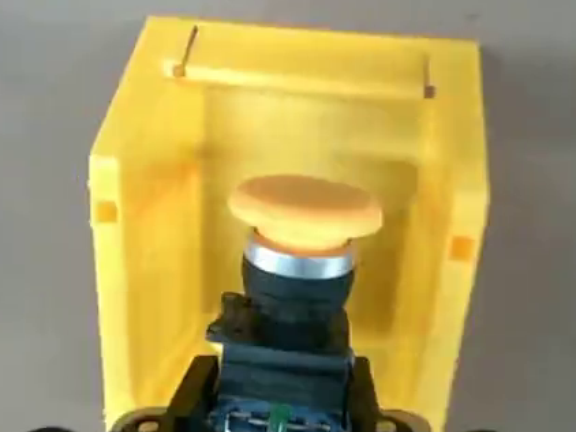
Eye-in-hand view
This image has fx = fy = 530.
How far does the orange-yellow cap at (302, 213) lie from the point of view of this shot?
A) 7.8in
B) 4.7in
B
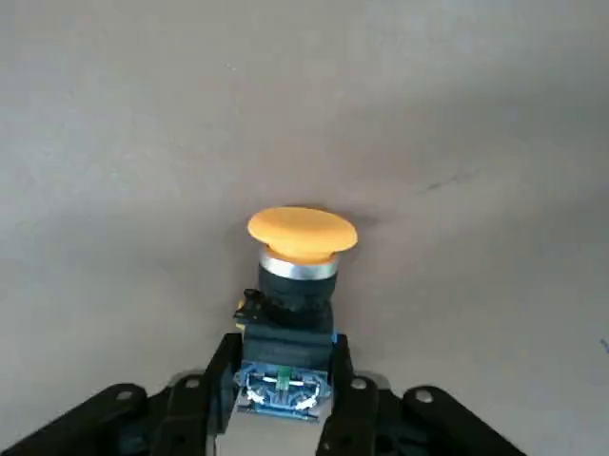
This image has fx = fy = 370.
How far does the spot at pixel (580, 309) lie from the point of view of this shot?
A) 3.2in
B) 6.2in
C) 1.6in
B
